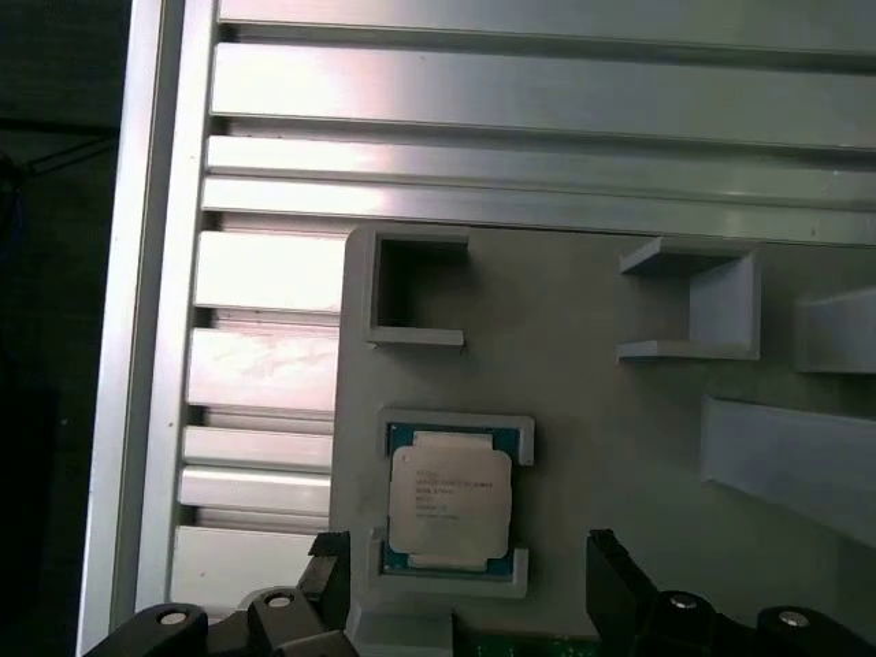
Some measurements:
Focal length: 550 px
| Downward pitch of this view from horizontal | 87° |
